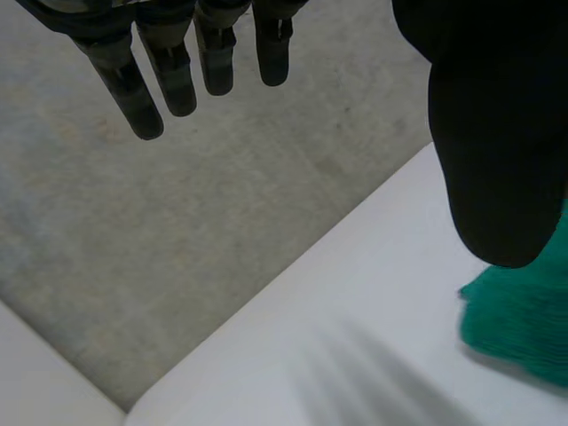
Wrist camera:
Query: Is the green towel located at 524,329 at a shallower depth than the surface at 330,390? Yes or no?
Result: yes
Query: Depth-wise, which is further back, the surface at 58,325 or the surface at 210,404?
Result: the surface at 58,325
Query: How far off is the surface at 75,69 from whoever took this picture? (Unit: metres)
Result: about 0.587 meters
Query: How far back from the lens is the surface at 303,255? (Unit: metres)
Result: about 0.701 meters
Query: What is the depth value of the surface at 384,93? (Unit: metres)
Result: about 0.722 meters
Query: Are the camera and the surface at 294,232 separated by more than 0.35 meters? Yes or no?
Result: yes
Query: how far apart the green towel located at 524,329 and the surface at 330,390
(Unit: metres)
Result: about 0.185 meters
